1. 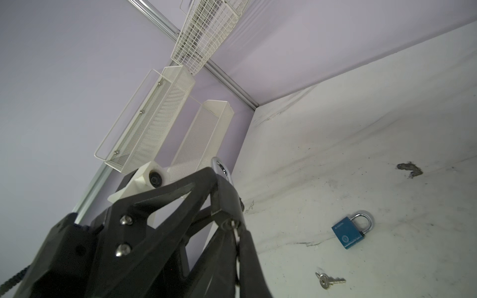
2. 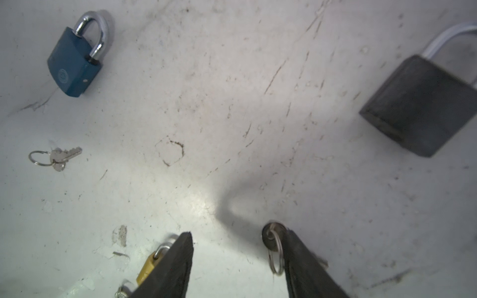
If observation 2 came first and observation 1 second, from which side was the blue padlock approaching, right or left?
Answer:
left
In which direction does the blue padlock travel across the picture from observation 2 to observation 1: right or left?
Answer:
right
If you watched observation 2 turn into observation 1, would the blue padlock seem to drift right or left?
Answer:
right
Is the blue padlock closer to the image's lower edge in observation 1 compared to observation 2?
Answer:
yes
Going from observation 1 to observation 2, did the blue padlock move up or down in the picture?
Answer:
up
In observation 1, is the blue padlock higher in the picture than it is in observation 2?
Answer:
no
